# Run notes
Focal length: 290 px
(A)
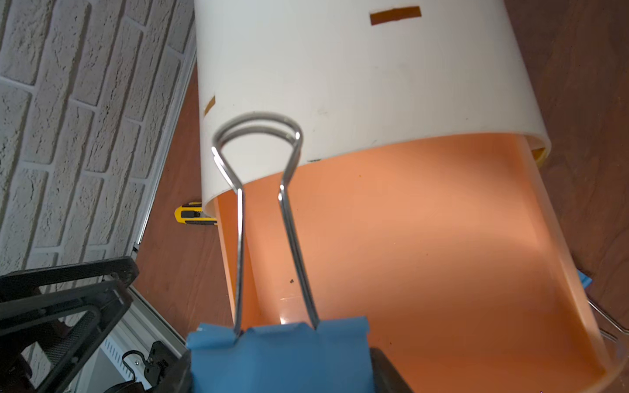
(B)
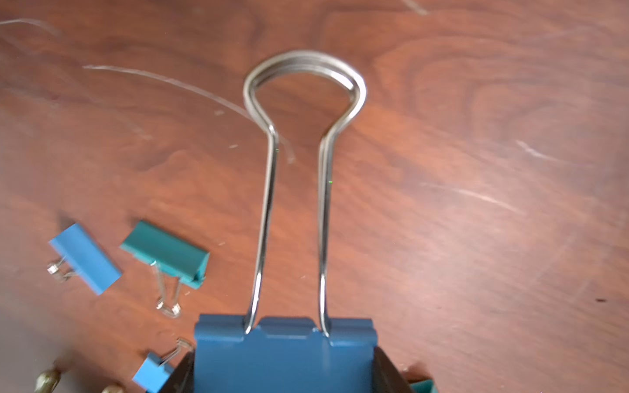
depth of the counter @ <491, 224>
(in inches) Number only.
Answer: 5.2
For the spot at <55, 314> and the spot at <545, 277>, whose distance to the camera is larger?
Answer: spot at <55, 314>
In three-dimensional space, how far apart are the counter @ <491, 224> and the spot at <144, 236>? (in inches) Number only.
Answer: 7.3
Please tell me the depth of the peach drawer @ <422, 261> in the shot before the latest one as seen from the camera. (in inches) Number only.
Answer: 7.1
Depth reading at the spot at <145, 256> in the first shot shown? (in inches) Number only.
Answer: 21.4
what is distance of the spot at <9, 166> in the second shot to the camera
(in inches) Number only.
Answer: 7.3
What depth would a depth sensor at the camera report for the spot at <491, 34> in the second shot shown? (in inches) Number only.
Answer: 4.1
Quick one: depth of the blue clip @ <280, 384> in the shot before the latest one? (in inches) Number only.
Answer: 3.0
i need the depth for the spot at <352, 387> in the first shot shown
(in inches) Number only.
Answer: 3.1
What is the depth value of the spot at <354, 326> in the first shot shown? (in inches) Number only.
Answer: 3.4
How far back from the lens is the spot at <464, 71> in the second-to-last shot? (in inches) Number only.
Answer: 5.4
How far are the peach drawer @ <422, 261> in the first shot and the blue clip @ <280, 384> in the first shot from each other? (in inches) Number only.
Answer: 5.0
